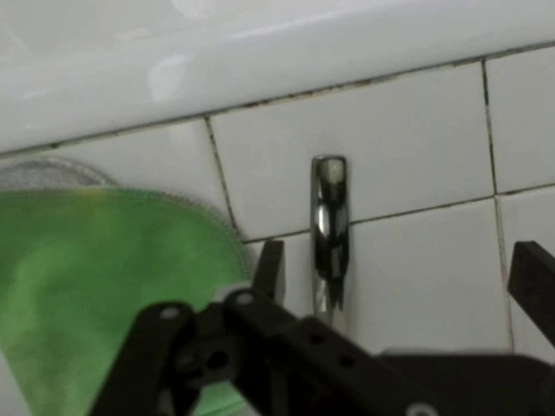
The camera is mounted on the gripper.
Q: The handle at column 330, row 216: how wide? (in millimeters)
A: About 16 millimeters
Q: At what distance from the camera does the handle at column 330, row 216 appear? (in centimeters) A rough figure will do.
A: About 17 centimeters
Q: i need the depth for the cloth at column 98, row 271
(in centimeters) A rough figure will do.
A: About 17 centimeters
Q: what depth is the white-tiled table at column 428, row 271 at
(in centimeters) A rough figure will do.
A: About 19 centimeters
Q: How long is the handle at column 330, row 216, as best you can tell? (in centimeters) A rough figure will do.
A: About 7 centimeters
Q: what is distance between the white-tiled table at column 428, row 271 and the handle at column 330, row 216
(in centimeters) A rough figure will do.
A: About 5 centimeters
